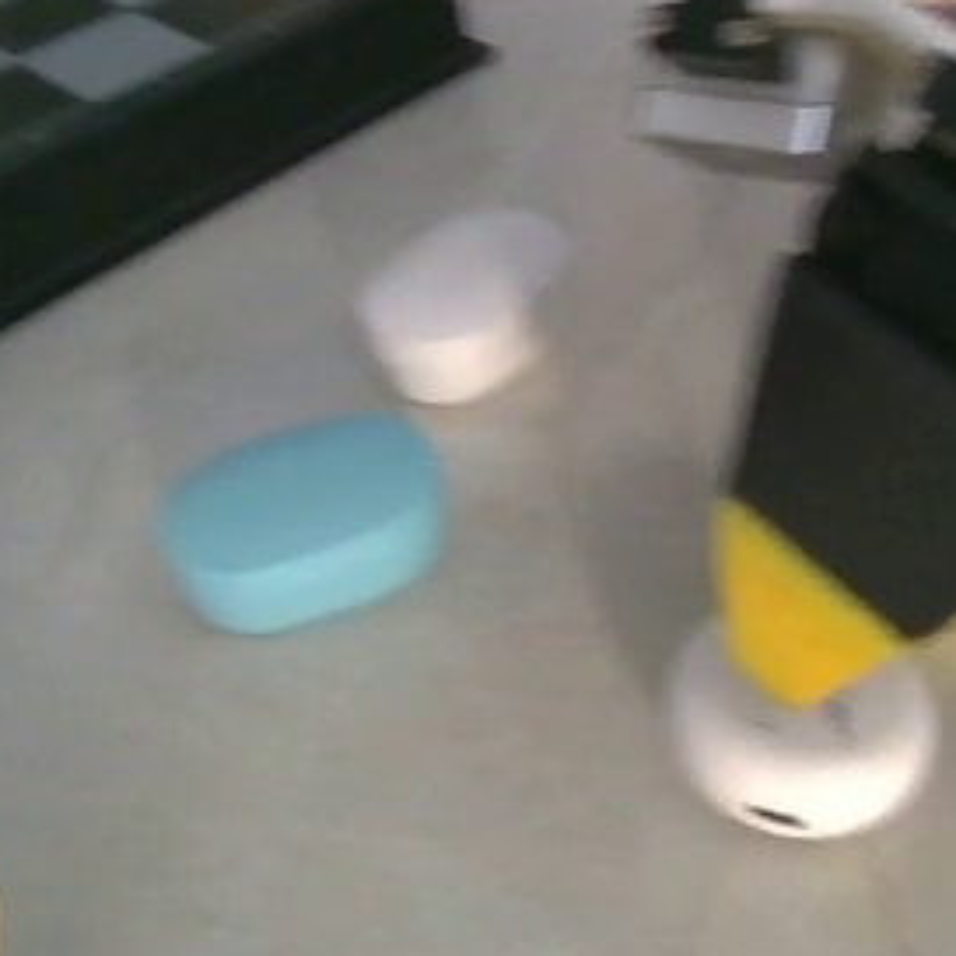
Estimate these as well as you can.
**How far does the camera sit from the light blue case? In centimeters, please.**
Maybe 28.4 centimetres.

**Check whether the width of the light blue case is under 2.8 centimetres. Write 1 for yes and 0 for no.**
0

